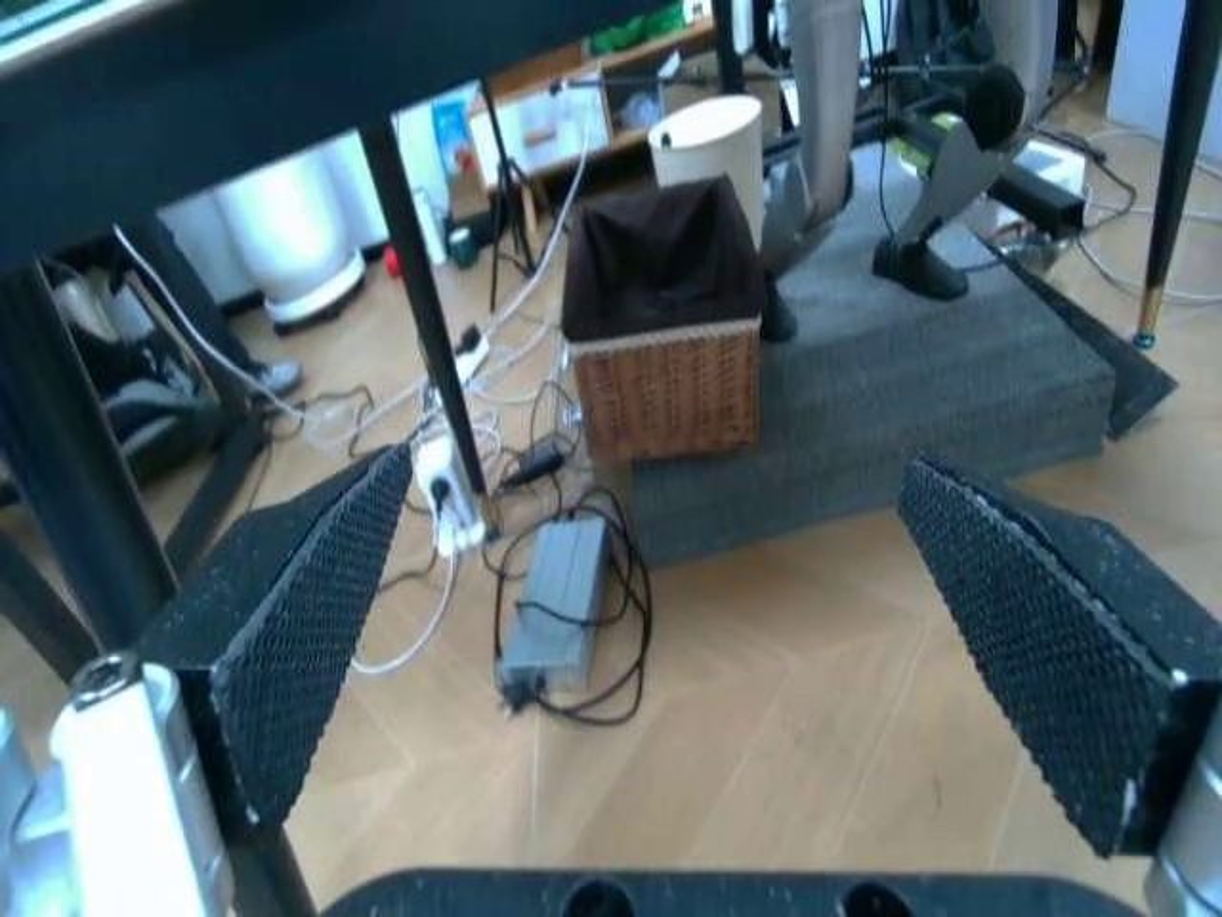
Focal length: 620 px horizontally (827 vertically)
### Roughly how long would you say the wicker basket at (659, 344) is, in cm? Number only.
30.3

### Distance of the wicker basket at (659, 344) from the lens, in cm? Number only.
101.9

